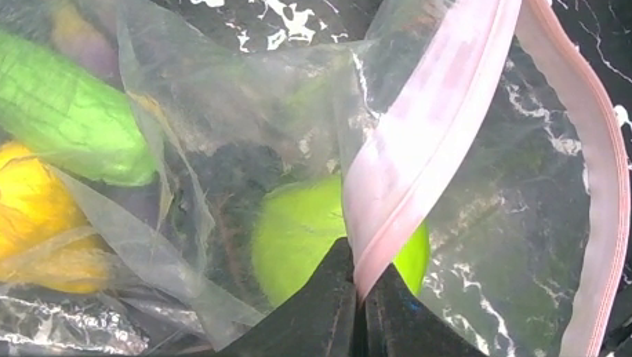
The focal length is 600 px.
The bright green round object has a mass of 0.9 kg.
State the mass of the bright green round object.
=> 0.9 kg
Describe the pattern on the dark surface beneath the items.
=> White marble-like veins
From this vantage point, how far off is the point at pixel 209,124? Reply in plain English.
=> Depth: 0.328 meters.
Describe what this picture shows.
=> A dark gripper reaches toward a clear bag with pink zipper trim that has a bright green round object behind its plastic, with more green and yellow items in clear plastic on the left.
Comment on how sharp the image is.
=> Somewhat soft and blurry
